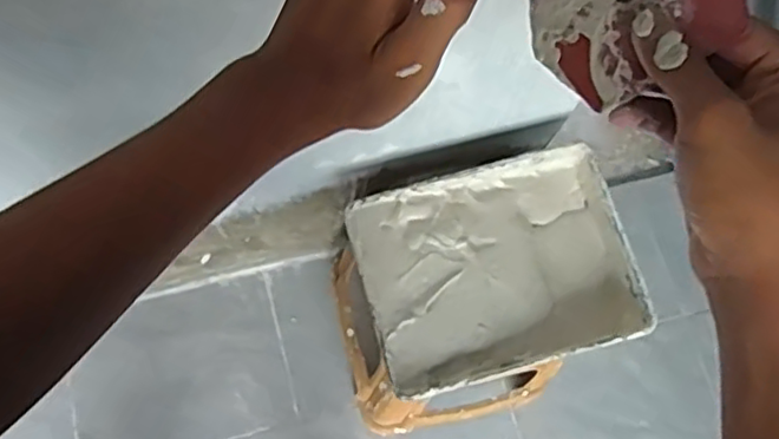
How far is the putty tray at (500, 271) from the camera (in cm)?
100.8
